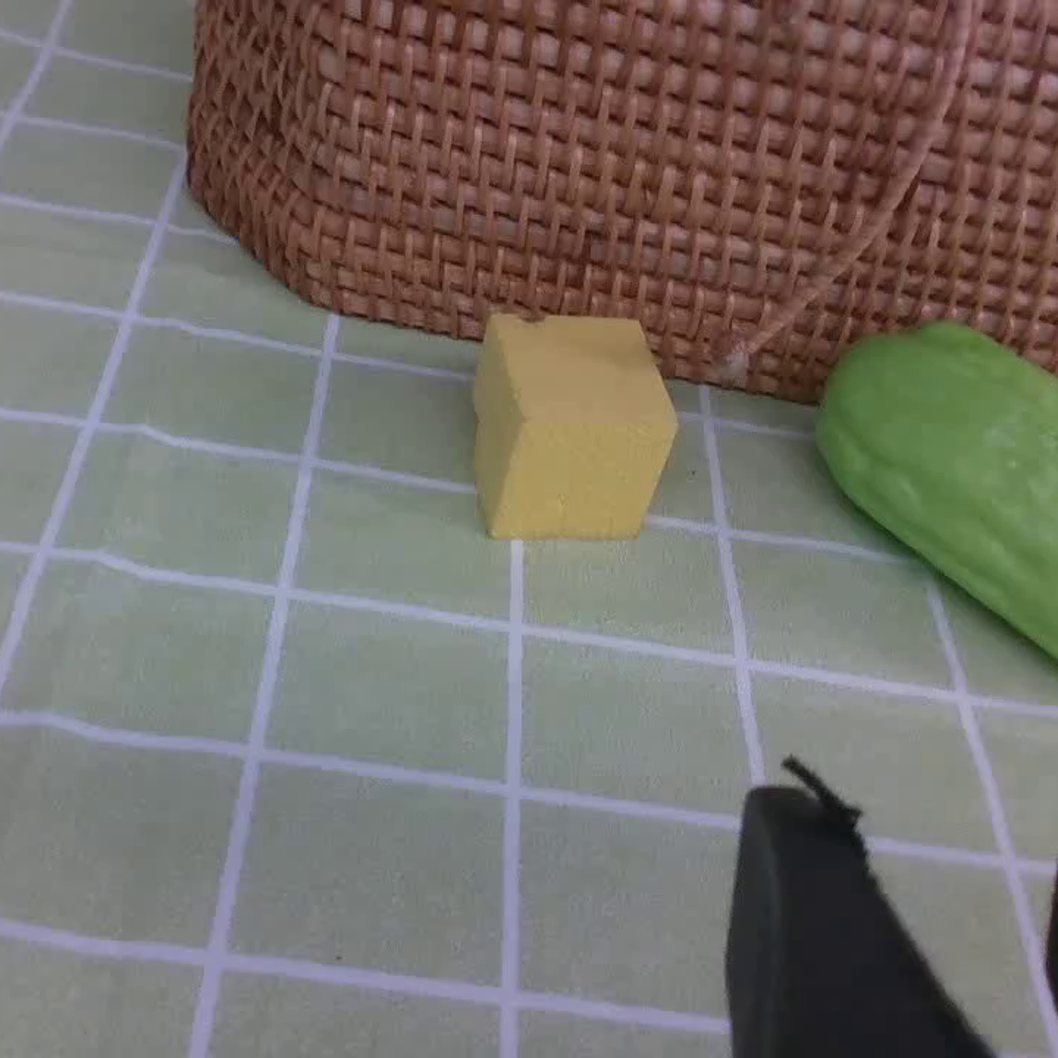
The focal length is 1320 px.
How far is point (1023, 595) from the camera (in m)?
0.281
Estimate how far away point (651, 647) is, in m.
0.278
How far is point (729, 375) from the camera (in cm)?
32.4
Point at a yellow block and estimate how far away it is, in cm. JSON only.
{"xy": [575, 438], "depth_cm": 27.0}
